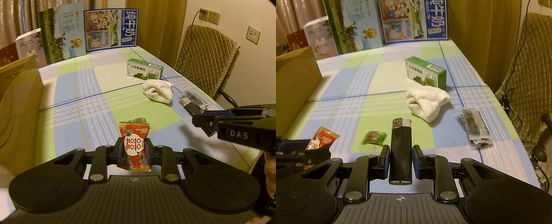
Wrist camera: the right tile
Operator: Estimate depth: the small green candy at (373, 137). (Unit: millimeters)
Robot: 292 mm
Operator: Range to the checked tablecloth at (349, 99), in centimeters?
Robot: 39.2 cm
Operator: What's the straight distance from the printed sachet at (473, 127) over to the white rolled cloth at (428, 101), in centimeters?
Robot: 9.5 cm
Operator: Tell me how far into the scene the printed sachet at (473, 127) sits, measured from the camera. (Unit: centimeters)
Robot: 26.1 cm
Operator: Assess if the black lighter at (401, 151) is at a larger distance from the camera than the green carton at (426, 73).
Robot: No
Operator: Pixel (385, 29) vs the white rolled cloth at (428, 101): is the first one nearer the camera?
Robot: No
